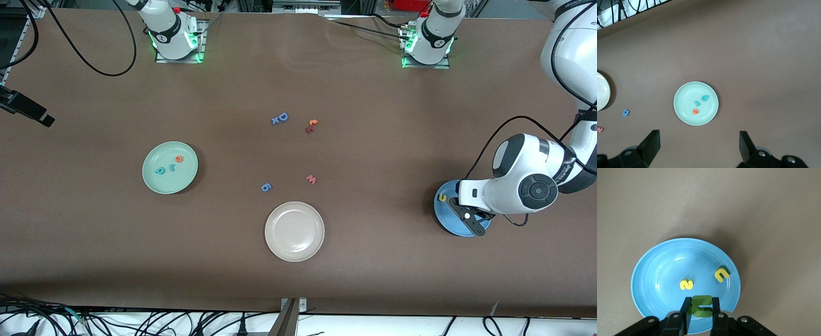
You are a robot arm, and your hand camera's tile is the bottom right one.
Prompt: which is nearer, the spot at pixel [617, 325] or the green arch letter located at [702, 299]
(a) the green arch letter located at [702, 299]
(b) the spot at pixel [617, 325]
Response: a

Prompt: Tell me which of the spot at pixel [807, 242] and the spot at pixel [674, 325] sits nearer to the lens.
(a) the spot at pixel [807, 242]
(b) the spot at pixel [674, 325]
Response: b

Prompt: nearer the camera? the spot at pixel [623, 241] or the spot at pixel [797, 297]
(a) the spot at pixel [797, 297]
(b) the spot at pixel [623, 241]
Response: b

Prompt: I want to know how far the spot at pixel [749, 287] is from the camera.
(a) 103.3 cm
(b) 14.4 cm
(c) 27.8 cm
(d) 53.6 cm
Response: c

